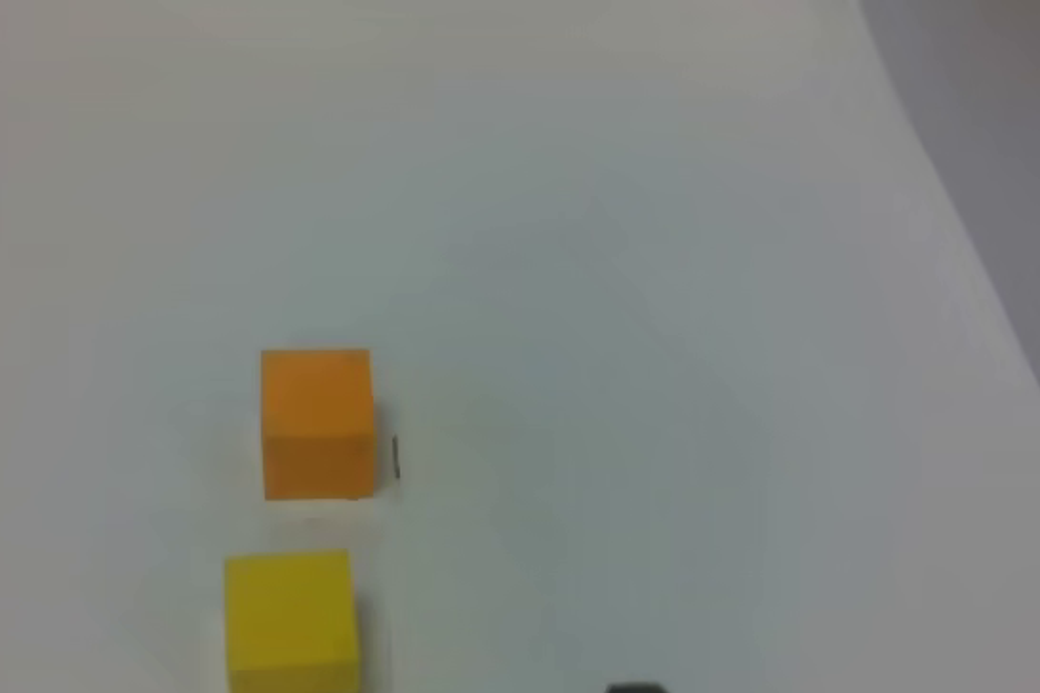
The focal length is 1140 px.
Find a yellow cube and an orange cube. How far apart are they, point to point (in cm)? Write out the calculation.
Yellow cube: at (292, 634), depth ≈ 34.7 cm
Orange cube: at (317, 425), depth ≈ 39.4 cm
Offset across the image ≈ 6.5 cm
Depth offset = 39.4 - 34.7 = 4.7 cm
Distance = √(offset across the image² + depth offset²) = √(6.5² + 4.7²) = 8.0 cm
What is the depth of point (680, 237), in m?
0.531
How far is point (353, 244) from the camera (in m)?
0.508
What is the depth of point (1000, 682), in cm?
39.4
